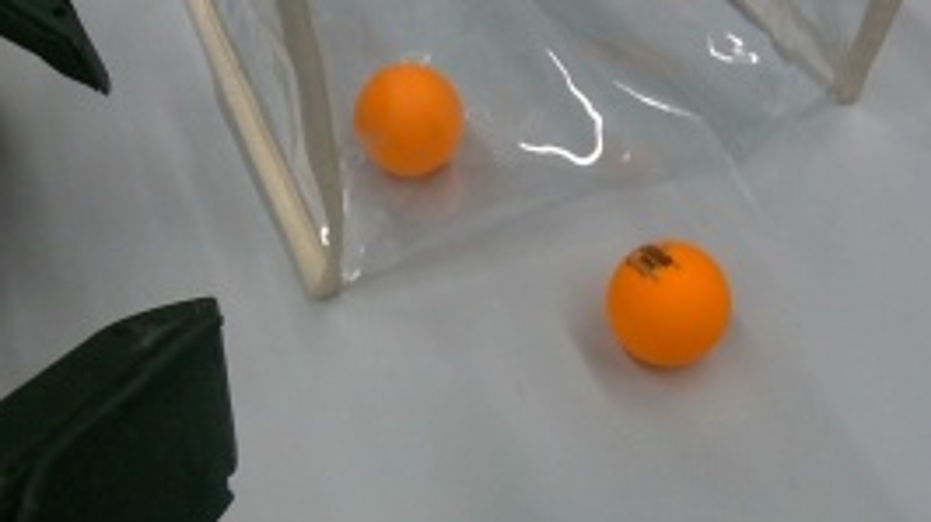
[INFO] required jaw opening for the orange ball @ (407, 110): 4 centimetres.
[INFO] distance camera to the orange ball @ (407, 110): 26 centimetres.
